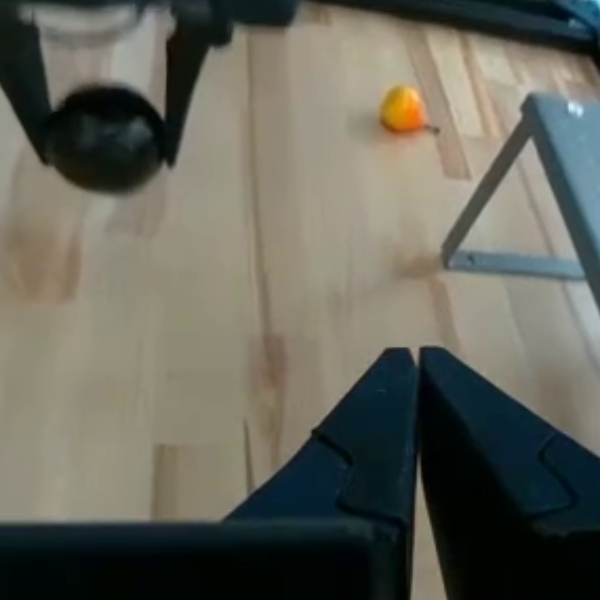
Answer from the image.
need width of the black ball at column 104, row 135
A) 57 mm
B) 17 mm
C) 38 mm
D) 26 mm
A)
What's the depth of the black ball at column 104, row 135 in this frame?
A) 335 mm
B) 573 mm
A)
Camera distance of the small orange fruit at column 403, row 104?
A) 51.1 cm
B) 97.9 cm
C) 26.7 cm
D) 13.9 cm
A)
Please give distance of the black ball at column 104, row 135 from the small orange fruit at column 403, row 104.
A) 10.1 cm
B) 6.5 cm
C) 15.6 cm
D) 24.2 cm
D)
